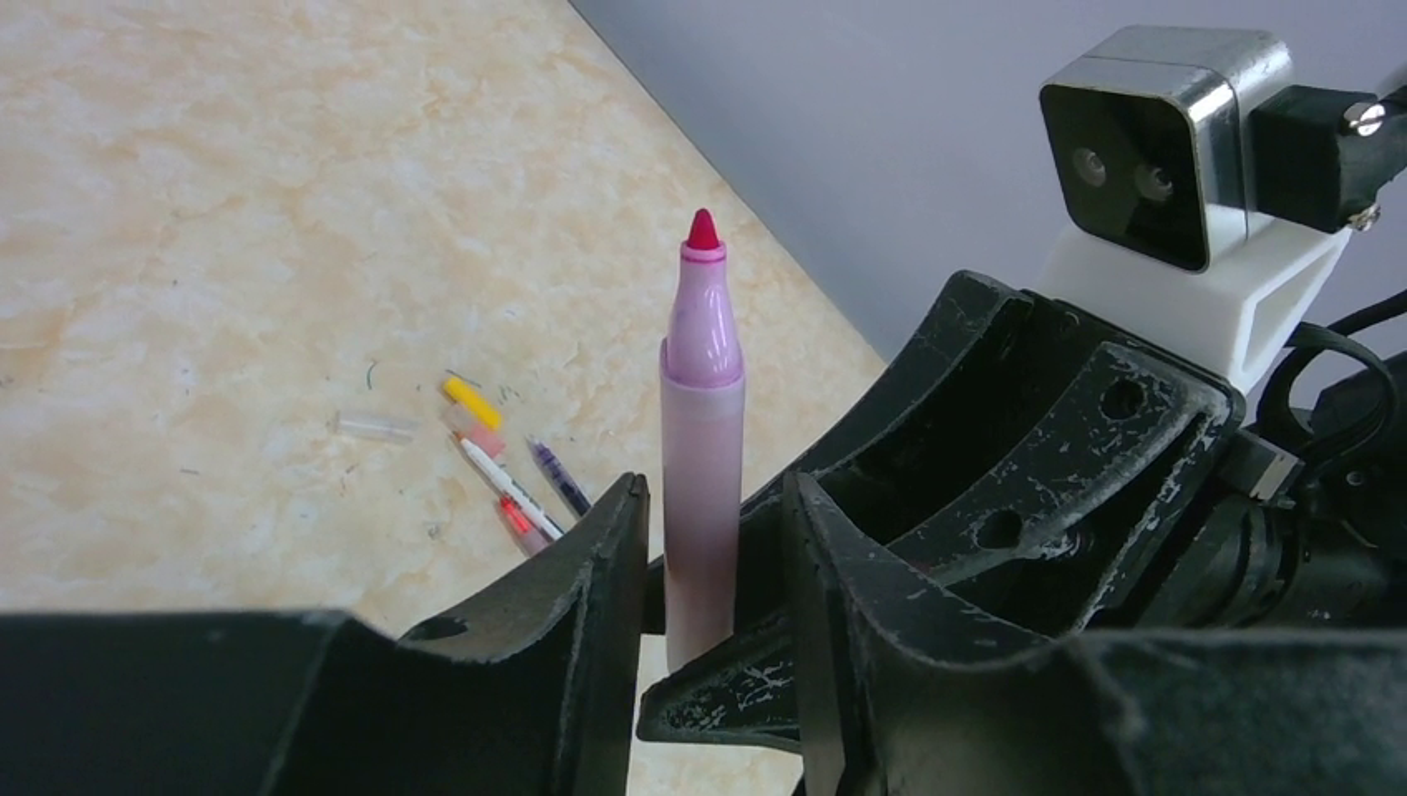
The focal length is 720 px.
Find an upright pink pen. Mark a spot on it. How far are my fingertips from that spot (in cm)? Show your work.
Where the fingertips would meet: pixel (715, 491), depth ≈ 14.9 cm
Upright pink pen: pixel (702, 448), depth ≈ 12.3 cm
Forward = object depth - fingertip depth = 12.3 - 14.9 = -2.6 cm
Right of the fingertips ≈ -0.2 cm
Down from the fingertips ≈ -1.1 cm
Straight-line distance = √(forward² + right² + down²) = √((-2.6)² + (-0.2)² + (-1.1)²) = 2.8 cm
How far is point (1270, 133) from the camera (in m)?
0.128
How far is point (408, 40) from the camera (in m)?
0.566
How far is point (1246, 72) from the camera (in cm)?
12.7
